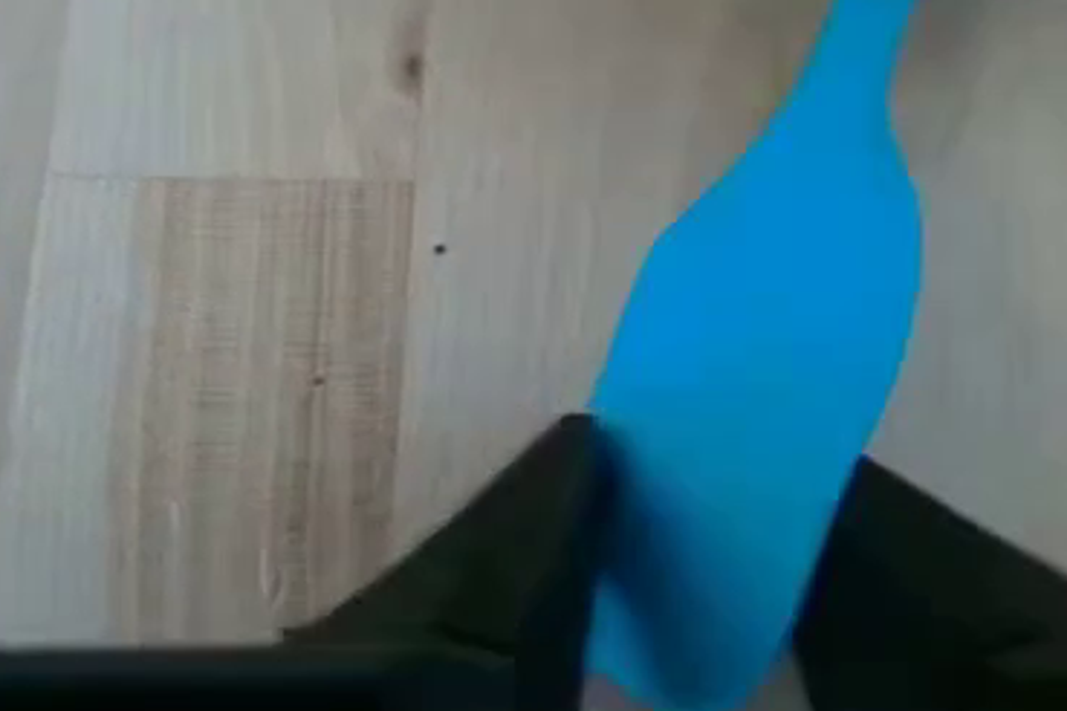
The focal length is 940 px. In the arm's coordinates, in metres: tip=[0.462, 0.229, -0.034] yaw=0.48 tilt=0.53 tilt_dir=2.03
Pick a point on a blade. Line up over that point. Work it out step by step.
Blade: pixel (730, 510)
Spot straight below the gripper: (694, 456)
Offset right in the image ~ -0.001 m
Offset up in the image ~ -0.005 m
Image right, in the arm's axes = (cos(yaw), sin(yaw)) = (cos(0.48), sin(0.48)) = (0.887, 0.462)
Image up, in the arm's axes = (-sin(yaw), cos(yaw)) = (-0.462, 0.887)
Move = offset right * image right + offset up * image up = -0.001 * (0.887, 0.462) + (-0.005) * (-0.462, 0.887) = (0.001, -0.005) m
New position = tip + move = (0.462, 0.229) + (0.001, -0.005) = (0.463, 0.224) m
Distance to move = sqrt(0.001**2 + (-0.005)**2) = 0.005 m
Lined up before the move (within 0.02 m)? 0.005 < 0.02, so yes
